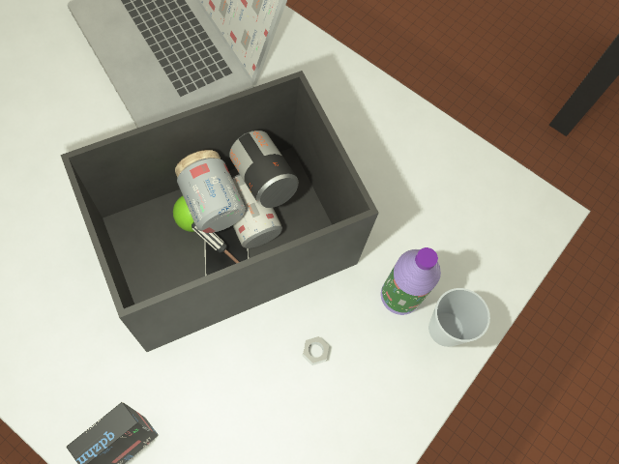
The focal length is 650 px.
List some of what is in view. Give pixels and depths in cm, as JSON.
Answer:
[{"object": "jar", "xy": [209, 191], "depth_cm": 98.9}, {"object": "box", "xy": [113, 438], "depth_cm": 81.3}, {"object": "nut", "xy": [315, 342], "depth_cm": 104.9}, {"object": "bottle", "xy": [411, 280], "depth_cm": 96.1}]

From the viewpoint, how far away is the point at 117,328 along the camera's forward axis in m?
1.050

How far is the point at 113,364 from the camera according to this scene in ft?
3.370

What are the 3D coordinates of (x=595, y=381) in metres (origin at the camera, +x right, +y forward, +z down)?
(0.743, 1.715, 0.389)

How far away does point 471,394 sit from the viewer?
1.678 m

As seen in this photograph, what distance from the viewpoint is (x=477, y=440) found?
64.42 inches

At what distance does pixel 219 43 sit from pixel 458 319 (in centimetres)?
68.6

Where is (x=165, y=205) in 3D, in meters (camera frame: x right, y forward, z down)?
(-0.252, 1.134, -0.047)

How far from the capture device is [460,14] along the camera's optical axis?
2.144m

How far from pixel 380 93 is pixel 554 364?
0.924m

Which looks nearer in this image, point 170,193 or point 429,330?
point 429,330

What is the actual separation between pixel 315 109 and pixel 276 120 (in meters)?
0.121

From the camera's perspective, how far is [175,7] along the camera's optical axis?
50.57 inches

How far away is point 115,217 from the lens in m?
1.119

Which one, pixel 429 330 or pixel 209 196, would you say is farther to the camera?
pixel 429 330

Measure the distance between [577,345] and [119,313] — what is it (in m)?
1.337

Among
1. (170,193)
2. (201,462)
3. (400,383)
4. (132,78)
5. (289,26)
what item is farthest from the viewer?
(289,26)

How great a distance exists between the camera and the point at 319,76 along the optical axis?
49.65 inches
